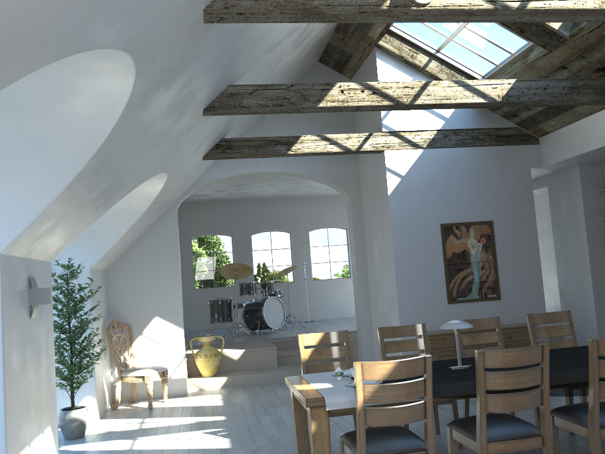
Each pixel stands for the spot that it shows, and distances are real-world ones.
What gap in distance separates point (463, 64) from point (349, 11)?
4677mm

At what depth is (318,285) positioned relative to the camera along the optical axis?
13872 mm

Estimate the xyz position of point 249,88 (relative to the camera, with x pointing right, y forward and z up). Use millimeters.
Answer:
(-493, 5428, 1278)

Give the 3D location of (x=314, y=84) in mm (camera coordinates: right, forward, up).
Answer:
(115, 5538, 1339)

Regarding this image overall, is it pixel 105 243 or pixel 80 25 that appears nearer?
pixel 80 25

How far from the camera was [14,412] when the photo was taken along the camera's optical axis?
3943mm

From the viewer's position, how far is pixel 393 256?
298 inches

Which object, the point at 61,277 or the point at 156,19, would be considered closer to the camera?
the point at 156,19

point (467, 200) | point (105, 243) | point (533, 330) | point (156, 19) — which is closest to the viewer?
point (156, 19)

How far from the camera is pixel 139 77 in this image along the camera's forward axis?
3410 mm

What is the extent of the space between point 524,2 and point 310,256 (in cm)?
1045

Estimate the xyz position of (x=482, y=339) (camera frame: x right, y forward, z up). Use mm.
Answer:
(1705, 5570, -1064)

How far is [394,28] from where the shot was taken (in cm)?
770

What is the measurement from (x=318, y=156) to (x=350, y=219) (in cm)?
107

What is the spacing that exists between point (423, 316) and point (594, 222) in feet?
9.14

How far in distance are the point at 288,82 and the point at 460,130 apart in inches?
95.9

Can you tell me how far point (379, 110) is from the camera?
19.0ft

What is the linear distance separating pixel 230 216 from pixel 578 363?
10.2 m

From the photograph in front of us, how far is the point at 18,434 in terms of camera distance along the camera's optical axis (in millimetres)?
3984

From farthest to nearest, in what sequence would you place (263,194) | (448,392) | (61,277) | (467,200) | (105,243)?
(263,194), (467,200), (105,243), (61,277), (448,392)

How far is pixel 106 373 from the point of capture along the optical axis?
25.1 feet

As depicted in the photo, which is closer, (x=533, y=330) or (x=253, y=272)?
(x=533, y=330)

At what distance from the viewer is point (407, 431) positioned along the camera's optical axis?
3.67m
